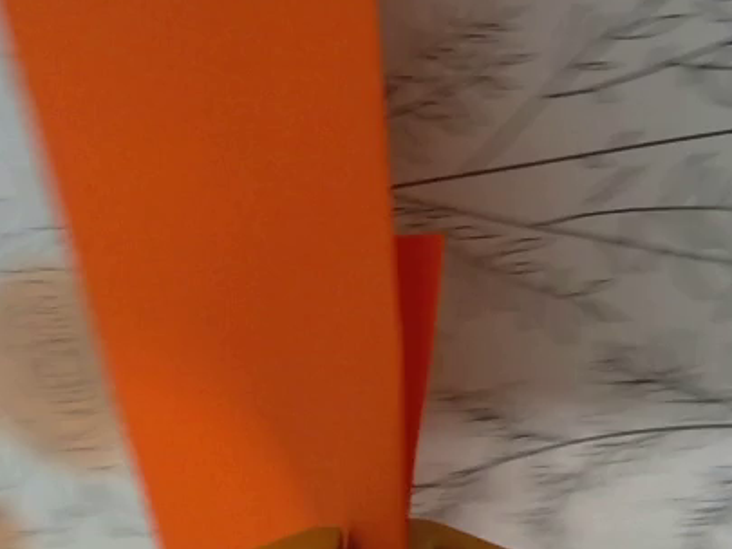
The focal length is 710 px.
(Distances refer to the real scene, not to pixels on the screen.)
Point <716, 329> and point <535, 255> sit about 2.9 centimetres from each other.
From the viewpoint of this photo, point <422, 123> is 11.3 centimetres away.
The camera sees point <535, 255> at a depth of 11.2 centimetres.
